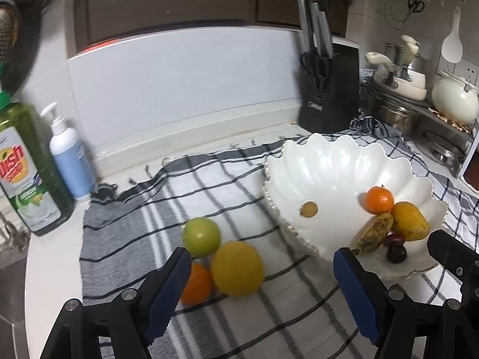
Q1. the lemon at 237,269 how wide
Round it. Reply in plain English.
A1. My estimate is 5 centimeters.

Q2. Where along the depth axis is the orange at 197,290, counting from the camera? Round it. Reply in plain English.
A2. Estimated at 20 centimeters.

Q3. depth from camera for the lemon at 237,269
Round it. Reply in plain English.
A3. Its depth is about 20 centimeters.

